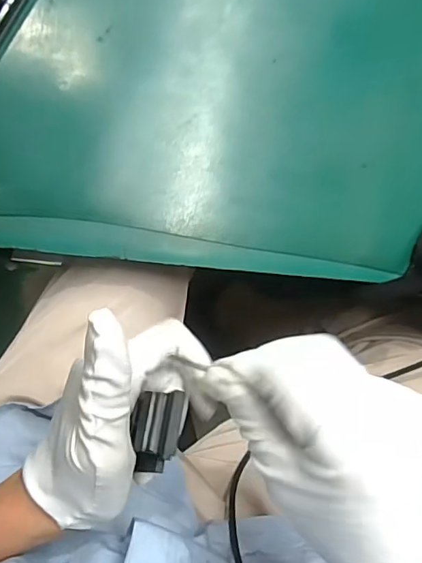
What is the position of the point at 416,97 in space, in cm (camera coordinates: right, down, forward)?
(17.2, -15.3, 50.6)

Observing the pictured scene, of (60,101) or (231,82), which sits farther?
(231,82)

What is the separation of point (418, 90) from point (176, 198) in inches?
8.85

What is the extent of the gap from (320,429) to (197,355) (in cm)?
7.5

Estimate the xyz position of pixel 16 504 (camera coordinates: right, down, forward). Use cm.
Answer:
(-10.4, 12.0, 24.8)

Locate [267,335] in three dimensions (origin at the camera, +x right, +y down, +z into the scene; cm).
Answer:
(10.1, 10.8, 98.5)

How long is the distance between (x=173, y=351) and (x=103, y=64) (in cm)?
28.8

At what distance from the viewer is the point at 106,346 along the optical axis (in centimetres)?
20.3

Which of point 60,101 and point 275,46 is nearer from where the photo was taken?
point 60,101

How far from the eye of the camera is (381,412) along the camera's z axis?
237mm

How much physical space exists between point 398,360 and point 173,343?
0.358m

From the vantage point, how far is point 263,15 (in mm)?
481

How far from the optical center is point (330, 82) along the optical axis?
0.505 metres

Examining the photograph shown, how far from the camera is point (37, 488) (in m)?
0.237

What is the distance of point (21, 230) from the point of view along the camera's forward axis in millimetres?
402

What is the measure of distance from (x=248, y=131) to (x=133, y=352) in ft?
1.045

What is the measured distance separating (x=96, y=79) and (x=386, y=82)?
252 millimetres

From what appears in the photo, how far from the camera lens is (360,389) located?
9.17 inches

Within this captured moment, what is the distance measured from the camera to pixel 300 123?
0.510 metres

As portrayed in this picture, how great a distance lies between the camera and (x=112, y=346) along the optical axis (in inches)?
8.04
